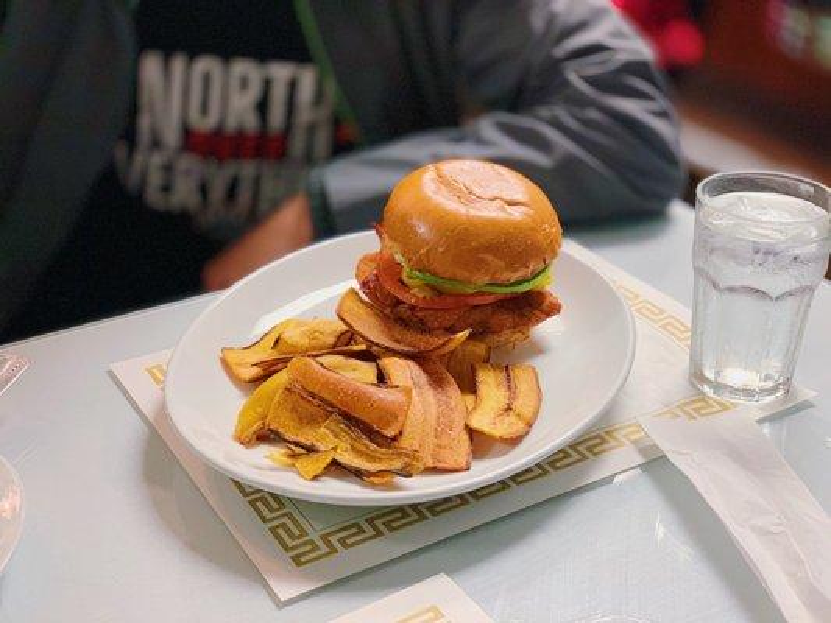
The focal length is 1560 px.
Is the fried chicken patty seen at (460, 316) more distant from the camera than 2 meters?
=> no
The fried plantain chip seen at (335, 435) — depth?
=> 82.5 centimeters
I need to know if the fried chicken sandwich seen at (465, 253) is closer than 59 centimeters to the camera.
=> no
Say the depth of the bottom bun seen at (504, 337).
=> 92.1 centimeters
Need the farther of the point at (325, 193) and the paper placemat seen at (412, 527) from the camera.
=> the point at (325, 193)
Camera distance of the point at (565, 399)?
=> 88.7 centimeters
